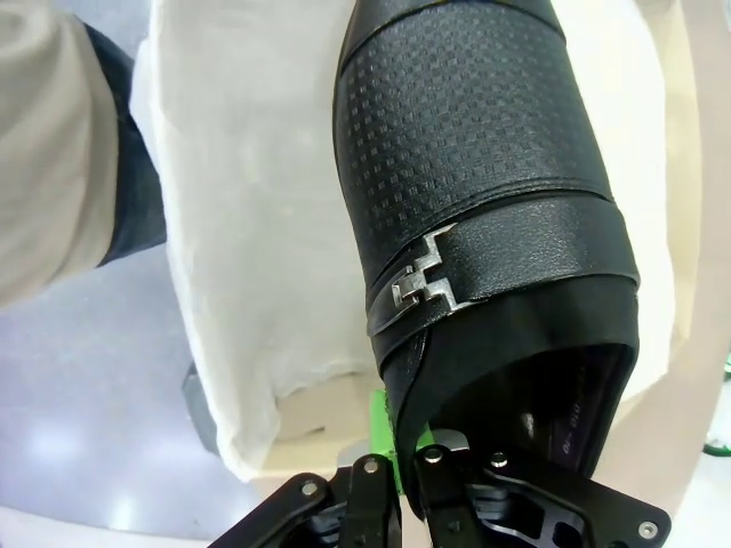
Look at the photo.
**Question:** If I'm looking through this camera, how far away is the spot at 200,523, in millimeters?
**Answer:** Roughly 1487 mm

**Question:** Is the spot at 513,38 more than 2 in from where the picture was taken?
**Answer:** Yes

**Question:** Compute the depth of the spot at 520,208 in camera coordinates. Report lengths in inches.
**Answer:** Roughly 3.7 in

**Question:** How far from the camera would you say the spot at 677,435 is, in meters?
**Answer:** Roughly 0.411 m

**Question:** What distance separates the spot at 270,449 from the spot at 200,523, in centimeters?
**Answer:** Roughly 164.9 cm

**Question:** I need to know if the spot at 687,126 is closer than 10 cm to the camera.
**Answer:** No

